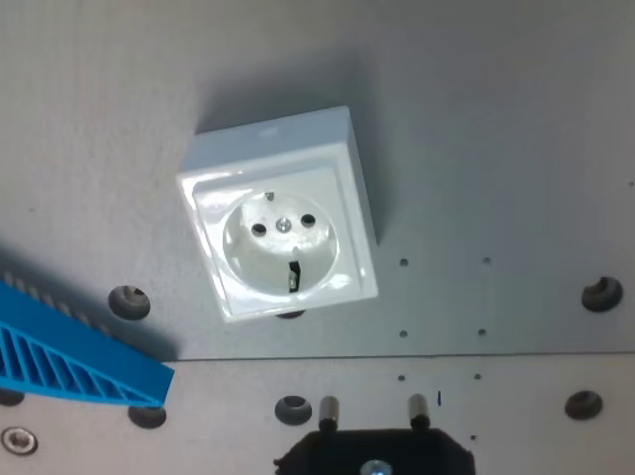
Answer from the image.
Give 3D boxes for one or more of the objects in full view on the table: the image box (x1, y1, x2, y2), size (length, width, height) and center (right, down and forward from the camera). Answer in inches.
white power socket: [178, 106, 378, 322]; [2.4, 2.4, 2.0]; [-0.4, -0.4, 11.5] in

